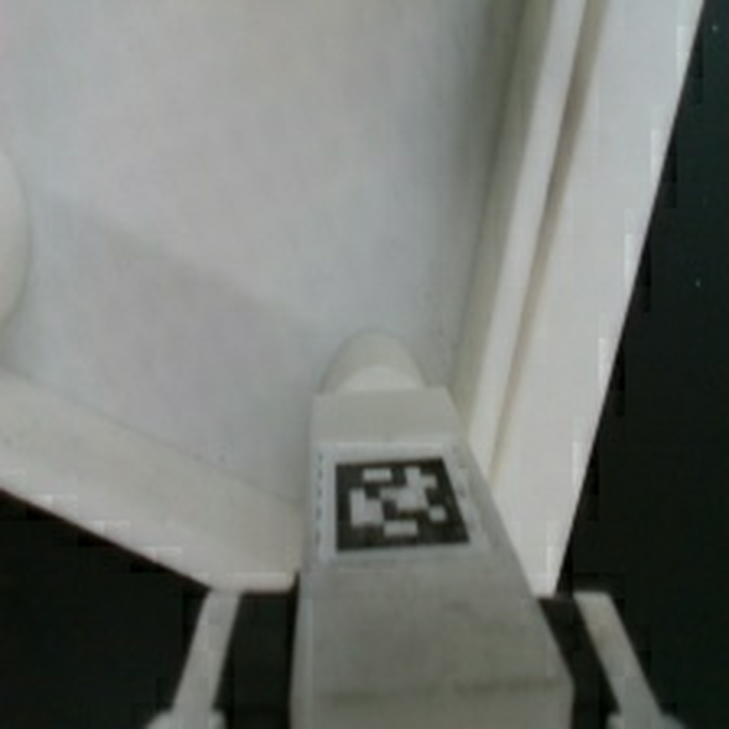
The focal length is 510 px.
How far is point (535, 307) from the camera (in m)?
0.120
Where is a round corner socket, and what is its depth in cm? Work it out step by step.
Position in the image: (369, 362)
Edges: (332, 365), (413, 359)
Size in pixels = √((413 − 332)² + (365 − 359)²) = 81 px
True size ≈ 2.3 cm
Distance from the camera = focal length × true size / size in pixels = 510 × 2.3 / 81 = 14.5 cm
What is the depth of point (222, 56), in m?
0.135
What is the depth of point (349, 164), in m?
0.140
